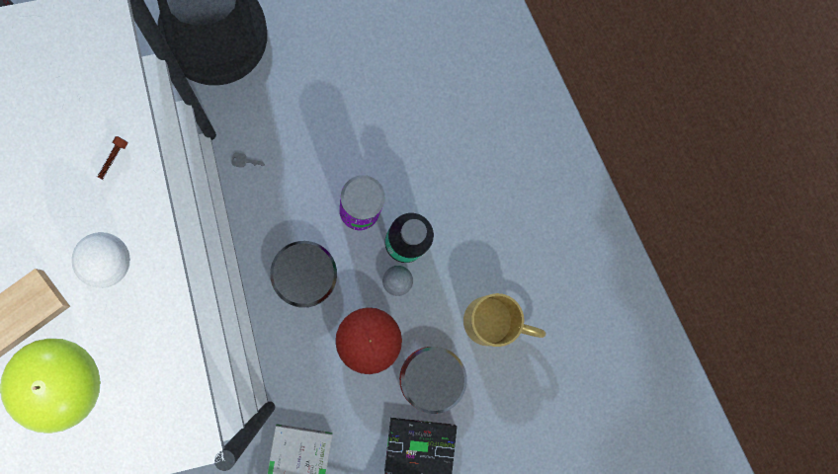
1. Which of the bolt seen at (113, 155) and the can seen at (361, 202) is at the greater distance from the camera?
the can
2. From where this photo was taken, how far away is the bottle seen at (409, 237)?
1180 mm
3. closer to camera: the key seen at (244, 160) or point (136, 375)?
point (136, 375)
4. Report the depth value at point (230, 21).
1160 mm
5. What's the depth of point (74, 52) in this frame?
738 mm
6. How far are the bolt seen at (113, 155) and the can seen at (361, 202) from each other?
476 mm
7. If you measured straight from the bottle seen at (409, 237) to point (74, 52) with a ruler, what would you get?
524 mm
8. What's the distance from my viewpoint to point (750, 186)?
2268 mm
